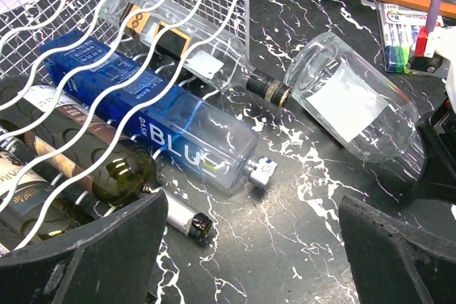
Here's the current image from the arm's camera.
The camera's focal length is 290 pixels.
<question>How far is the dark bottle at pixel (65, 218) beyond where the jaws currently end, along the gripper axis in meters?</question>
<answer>0.062 metres</answer>
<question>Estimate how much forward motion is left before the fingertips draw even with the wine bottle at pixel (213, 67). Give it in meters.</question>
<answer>0.250 metres</answer>
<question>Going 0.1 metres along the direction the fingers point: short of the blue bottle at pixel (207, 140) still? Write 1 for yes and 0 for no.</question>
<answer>1</answer>
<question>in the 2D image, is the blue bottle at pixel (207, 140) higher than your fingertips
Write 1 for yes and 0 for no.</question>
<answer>1</answer>
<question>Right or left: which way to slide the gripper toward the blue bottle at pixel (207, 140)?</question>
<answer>left</answer>
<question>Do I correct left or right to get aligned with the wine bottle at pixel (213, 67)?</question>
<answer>left</answer>
